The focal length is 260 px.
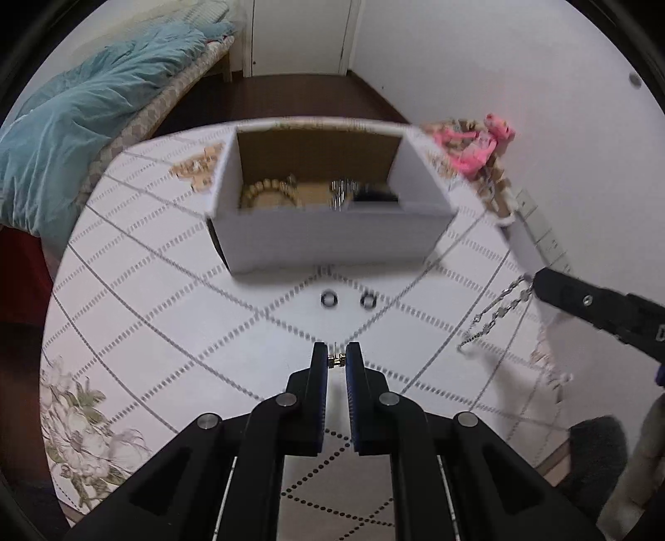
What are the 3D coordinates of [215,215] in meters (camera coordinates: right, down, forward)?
(-0.074, -0.042, 0.143)

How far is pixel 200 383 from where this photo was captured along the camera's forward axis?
0.156 metres

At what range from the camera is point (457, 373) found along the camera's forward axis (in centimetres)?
18.6

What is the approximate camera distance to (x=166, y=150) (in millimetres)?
280

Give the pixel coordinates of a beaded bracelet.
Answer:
(266, 195)

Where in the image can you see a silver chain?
(495, 314)

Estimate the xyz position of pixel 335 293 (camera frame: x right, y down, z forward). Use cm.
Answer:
(0.0, 0.8, 20.7)

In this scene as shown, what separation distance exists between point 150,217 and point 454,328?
0.327 m

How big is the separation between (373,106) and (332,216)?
173.8 cm

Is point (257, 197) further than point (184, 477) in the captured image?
Yes

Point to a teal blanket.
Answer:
[62, 137]

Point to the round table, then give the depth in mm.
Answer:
(166,316), 174 mm

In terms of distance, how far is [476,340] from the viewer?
203mm

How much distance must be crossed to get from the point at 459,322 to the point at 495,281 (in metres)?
0.080

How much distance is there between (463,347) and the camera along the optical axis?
19.8cm

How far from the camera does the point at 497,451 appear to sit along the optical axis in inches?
1.98

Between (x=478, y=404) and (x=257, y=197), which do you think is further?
(x=257, y=197)

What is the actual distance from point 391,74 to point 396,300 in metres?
1.714

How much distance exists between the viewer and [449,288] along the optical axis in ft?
0.740

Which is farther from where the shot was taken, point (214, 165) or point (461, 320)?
point (214, 165)

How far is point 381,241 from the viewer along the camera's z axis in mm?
200

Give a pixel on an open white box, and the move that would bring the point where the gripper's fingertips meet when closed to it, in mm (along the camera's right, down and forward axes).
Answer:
(333, 236), offset (-1, -68, 53)

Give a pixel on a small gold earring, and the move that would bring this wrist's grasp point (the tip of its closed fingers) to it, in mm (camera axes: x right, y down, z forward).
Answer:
(336,361), offset (1, 7, 0)
